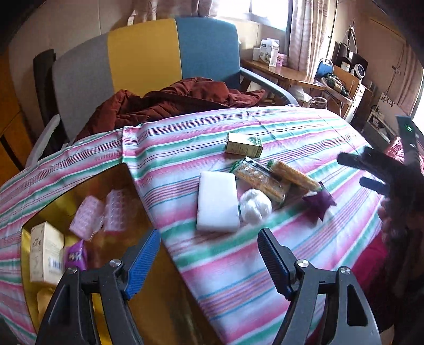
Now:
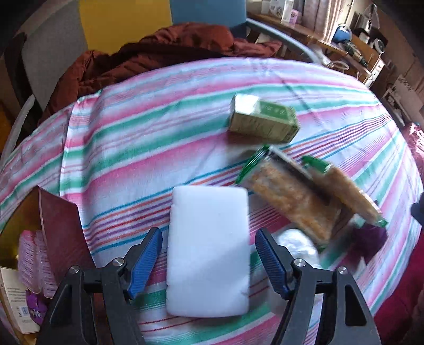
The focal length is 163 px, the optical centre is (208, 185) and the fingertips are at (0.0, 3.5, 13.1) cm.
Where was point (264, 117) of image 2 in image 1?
[243, 143]
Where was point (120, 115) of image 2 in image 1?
[163, 141]
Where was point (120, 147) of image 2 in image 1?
[166, 157]
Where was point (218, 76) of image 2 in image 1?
[219, 122]
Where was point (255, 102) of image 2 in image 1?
[240, 136]
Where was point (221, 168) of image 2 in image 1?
[222, 168]
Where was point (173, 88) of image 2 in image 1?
[193, 129]
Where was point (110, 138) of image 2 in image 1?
[159, 152]
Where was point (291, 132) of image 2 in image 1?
[258, 150]
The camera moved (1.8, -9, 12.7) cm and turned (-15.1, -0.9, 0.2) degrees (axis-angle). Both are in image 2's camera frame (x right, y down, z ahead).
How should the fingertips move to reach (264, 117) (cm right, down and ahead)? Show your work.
In image 1: (243, 143)
Lens distortion: too large to triangulate
Depth ≈ 13.8 cm
Right of the camera ≈ 5.3 cm
Down from the camera ≈ -6.4 cm
From the fingertips = (right, down, depth) - fingertips = (5.3, -6.4, 13.8) - (0.0, 3.5, 13.1) = (5.3, -9.9, 0.7) cm
Would closing now pinch that exact spot? no
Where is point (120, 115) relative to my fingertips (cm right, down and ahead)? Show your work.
In image 1: (163, 141)
Lens distortion: too large to triangulate
Depth ≈ 17.0 cm
Right of the camera ≈ -11.0 cm
Down from the camera ≈ -8.8 cm
From the fingertips = (right, down, depth) - fingertips = (-11.0, -8.8, 17.0) - (0.0, 3.5, 13.1) = (-11.0, -12.3, 3.9) cm
Would closing now pinch that exact spot? no
